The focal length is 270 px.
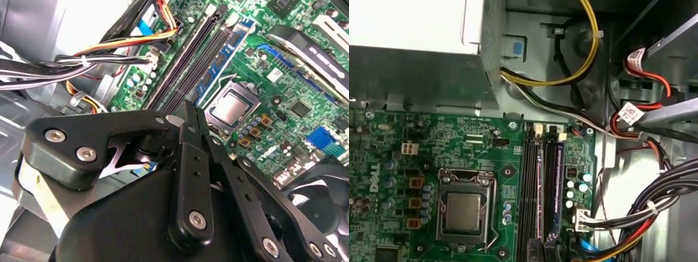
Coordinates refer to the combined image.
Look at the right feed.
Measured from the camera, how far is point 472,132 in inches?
10.02

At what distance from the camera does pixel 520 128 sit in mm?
256

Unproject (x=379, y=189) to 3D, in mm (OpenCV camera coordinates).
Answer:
(-133, 54, 247)

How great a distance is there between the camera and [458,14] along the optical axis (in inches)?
4.57

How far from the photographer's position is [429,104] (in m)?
0.256

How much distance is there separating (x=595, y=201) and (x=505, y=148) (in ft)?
0.336

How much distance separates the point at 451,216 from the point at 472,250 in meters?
0.038

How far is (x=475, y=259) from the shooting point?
0.802 ft

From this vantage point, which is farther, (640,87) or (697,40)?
(640,87)

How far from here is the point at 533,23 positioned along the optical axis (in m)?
0.276

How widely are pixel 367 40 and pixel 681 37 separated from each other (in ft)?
0.567

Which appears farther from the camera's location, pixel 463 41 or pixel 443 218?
pixel 443 218

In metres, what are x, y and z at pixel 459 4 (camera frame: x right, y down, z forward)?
(-0.027, -0.053, 0.116)

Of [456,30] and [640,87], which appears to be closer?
[456,30]

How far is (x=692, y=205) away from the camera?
10.82 inches

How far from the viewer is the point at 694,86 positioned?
0.269 metres

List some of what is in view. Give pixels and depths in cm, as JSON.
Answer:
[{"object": "processor socket", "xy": [463, 213], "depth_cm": 24.1}, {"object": "ram", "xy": [558, 182], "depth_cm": 23.7}]

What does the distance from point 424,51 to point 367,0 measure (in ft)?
0.103
